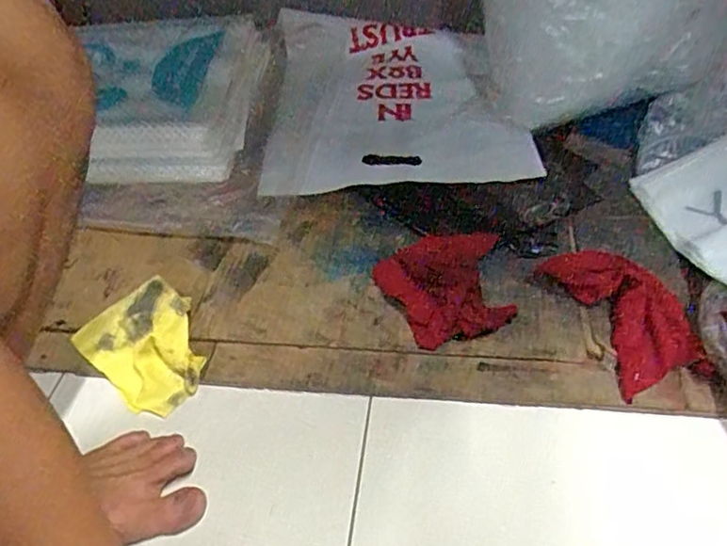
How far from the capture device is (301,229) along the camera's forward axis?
0.71 metres

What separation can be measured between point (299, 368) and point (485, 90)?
555 millimetres

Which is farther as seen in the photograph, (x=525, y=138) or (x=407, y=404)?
(x=525, y=138)

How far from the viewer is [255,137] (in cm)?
109.4

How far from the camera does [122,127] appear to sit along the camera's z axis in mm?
785

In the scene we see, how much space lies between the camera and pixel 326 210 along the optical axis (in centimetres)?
73.2

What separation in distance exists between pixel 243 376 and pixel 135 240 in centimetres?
24.1

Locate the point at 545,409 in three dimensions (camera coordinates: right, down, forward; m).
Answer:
(0.158, 0.119, 0.527)

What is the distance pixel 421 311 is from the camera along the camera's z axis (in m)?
0.60

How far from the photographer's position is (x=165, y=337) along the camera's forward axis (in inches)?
22.55

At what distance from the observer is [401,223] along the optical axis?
0.70 meters

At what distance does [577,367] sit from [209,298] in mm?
370

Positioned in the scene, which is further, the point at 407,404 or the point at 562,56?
the point at 562,56

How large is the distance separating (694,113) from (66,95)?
0.75 m

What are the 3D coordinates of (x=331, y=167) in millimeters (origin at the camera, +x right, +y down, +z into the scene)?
(-55, -178, 1024)

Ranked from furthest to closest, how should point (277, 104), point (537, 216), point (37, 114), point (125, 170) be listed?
point (277, 104) → point (125, 170) → point (537, 216) → point (37, 114)

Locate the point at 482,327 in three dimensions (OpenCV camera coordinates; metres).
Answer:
(0.113, 0.052, 0.578)

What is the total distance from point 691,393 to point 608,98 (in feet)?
1.39

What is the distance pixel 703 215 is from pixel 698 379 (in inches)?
8.61

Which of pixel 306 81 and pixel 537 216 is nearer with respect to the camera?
pixel 537 216

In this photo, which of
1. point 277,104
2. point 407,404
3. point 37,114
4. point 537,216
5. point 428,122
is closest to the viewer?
point 37,114

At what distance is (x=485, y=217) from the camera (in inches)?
26.80

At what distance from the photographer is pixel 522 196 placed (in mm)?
721
